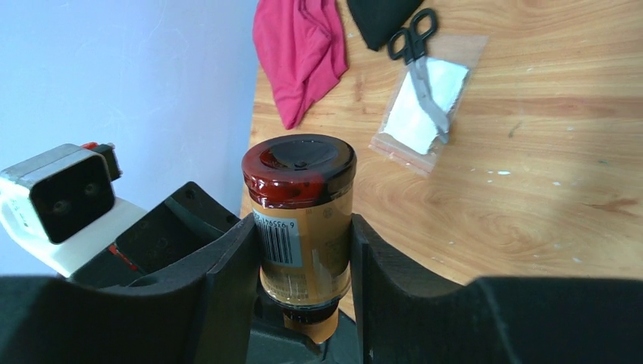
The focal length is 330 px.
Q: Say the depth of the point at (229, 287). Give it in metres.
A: It's 0.096 m away.
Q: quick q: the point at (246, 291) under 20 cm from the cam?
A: Yes.
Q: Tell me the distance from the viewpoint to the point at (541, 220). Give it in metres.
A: Somewhere near 0.242 m.
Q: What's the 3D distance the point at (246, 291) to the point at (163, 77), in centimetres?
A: roughly 60.8 cm
